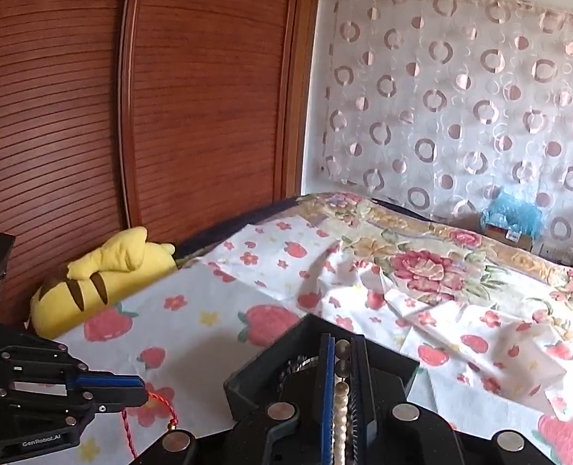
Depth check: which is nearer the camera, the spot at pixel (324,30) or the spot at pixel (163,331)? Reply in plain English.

Going with the spot at pixel (163,331).

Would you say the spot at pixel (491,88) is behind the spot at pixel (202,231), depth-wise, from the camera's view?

Yes

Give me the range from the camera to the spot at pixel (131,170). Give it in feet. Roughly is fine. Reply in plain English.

Estimated at 3 ft.

